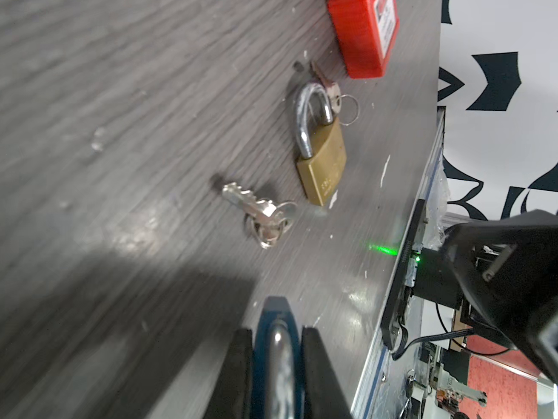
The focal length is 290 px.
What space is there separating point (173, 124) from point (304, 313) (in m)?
0.13

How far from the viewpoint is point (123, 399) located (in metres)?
0.08

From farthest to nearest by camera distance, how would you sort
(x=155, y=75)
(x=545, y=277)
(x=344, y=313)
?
1. (x=344, y=313)
2. (x=545, y=277)
3. (x=155, y=75)

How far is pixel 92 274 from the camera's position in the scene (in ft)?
0.21

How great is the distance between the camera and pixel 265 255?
0.405 ft

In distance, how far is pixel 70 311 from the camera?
64 mm

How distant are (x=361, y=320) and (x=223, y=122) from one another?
0.797 feet

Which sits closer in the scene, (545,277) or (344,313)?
(545,277)

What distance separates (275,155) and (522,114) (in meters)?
0.57

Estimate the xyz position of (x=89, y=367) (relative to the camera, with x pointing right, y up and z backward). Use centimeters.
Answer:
(-4.5, -3.4, -7.0)

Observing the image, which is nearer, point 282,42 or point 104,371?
point 104,371

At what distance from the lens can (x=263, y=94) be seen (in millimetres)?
102

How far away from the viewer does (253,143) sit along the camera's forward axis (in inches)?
4.05

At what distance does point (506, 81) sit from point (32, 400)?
0.63 metres

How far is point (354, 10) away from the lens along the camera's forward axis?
126 mm

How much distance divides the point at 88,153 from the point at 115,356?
48mm

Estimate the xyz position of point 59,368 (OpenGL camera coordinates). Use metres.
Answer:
(-0.048, -0.032, -0.064)

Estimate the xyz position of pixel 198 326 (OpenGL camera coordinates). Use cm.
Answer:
(-2.7, -3.6, -9.8)

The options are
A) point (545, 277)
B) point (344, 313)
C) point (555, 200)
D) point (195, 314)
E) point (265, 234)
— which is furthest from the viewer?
point (555, 200)

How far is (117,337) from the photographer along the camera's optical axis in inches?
2.91

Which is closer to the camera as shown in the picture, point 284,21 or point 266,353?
point 266,353

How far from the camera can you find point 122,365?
0.253 feet

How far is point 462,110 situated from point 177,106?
60.8 centimetres
